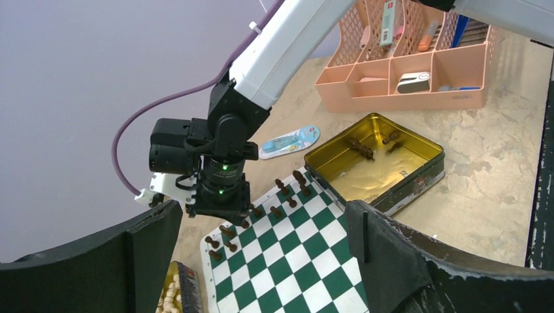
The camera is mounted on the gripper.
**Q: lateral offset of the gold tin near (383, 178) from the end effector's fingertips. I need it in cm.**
18.8 cm to the right

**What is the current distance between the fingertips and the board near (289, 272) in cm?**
36.0 cm

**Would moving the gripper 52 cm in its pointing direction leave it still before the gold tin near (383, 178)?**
No

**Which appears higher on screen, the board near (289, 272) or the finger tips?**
The finger tips

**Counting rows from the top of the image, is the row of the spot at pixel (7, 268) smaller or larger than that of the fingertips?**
Larger

